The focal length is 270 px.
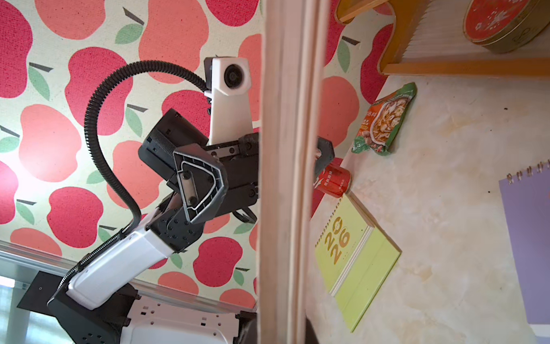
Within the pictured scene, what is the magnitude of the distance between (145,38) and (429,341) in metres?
0.719

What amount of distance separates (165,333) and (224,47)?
556 millimetres

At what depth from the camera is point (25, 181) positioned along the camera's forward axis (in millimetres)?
700

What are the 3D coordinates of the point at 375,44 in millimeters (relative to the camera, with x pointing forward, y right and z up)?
(663, 243, 287)

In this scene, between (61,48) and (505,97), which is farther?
(61,48)

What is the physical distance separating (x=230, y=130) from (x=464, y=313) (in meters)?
0.305

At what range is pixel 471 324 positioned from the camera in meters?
0.275

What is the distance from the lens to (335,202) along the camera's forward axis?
0.647m

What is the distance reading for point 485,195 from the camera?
309mm

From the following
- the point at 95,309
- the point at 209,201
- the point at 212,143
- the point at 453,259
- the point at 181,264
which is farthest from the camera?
the point at 181,264

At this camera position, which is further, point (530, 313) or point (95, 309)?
point (95, 309)

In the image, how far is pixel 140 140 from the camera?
0.685 meters

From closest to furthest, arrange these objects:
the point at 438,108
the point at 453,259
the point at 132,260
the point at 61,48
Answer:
the point at 453,259 → the point at 132,260 → the point at 438,108 → the point at 61,48

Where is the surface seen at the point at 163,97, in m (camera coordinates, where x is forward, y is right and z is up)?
(0.652, -0.266, 0.166)

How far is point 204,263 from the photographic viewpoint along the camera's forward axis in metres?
0.853

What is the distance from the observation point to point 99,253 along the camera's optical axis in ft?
1.214

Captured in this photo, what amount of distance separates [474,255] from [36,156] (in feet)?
2.985

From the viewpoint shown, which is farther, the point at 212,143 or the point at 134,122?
the point at 134,122

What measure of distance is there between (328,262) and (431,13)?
0.503 metres

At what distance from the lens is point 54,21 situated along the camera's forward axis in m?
0.579

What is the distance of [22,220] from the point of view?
0.740m

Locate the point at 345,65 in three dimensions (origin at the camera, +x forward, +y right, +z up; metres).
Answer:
(0.673, 0.174, 0.244)

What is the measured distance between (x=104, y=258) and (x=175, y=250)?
4.19 inches
